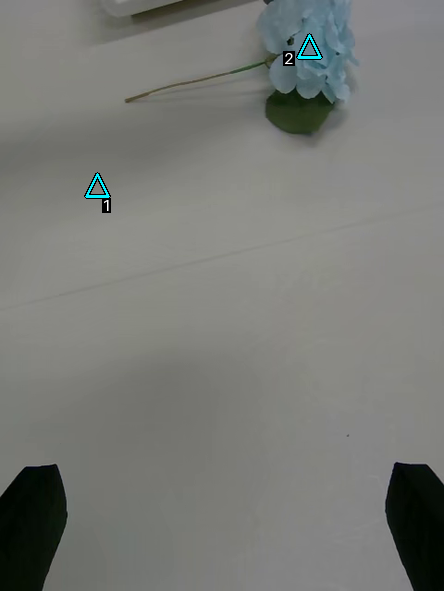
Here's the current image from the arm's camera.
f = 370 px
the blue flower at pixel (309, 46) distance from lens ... 407 millimeters
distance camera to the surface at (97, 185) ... 467 millimeters
